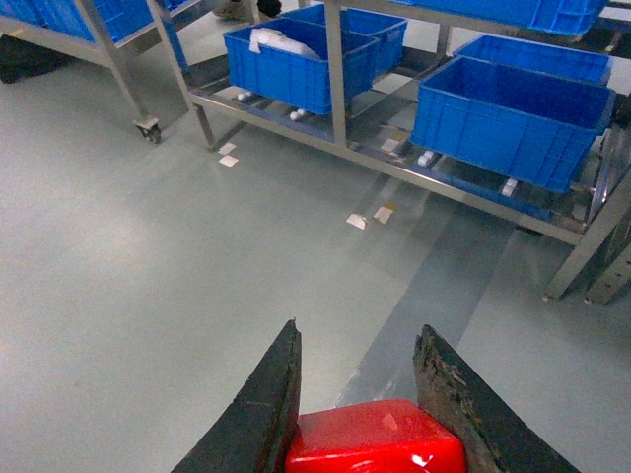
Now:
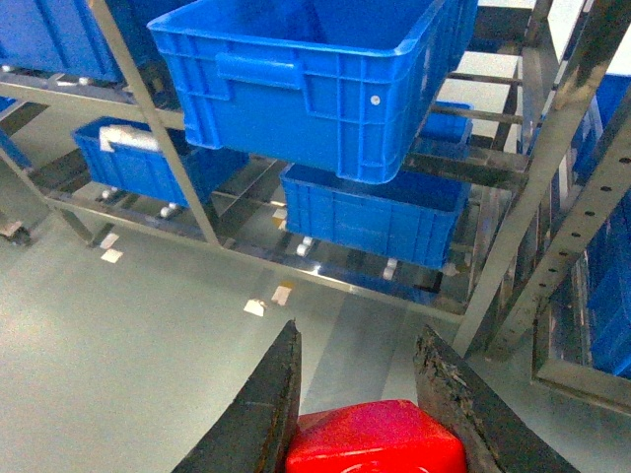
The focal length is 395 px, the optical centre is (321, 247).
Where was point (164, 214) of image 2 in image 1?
[293, 117]
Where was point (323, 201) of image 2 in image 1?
[457, 112]
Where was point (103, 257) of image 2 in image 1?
[220, 161]
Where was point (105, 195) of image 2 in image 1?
[239, 97]
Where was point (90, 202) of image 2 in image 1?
[227, 100]
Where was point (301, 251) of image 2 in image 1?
[422, 161]
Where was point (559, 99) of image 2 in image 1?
out of view
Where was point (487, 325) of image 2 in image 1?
[591, 269]
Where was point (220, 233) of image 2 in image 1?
[348, 134]
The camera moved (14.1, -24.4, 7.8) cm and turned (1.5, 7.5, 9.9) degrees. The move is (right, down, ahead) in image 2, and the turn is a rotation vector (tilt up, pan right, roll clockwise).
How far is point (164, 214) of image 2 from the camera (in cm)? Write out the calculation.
Same point in image 1: (293, 117)
Lens distortion: small
Corrected for the turn = (293, 117) rotated by (-1.5, -7.5, -9.9) degrees = (219, 137)
Parallax in y = 137 - 214 = -77 px
Pixels from centre = 137 - 247 = -110 px
Depth = (focal length * move down - pixels from centre * move ahead) / parallax = (395 * (-24.4) - (-110) * 7.8) / (-77) = (-9638 - (-858)) / (-77) = -8780 / (-77) = 114.0 cm
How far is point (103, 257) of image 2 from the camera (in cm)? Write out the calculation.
Same point in image 1: (220, 161)
Lens distortion: small
Corrected for the turn = (220, 161) rotated by (-1.5, -7.5, -9.9) degrees = (150, 192)
Parallax in y = 192 - 257 = -65 px
Pixels from centre = 192 - 247 = -55 px
Depth = (focal length * move down - pixels from centre * move ahead) / parallax = (395 * (-24.4) - (-55) * 7.8) / (-65) = (-9638 - (-429)) / (-65) = -9209 / (-65) = 141.7 cm
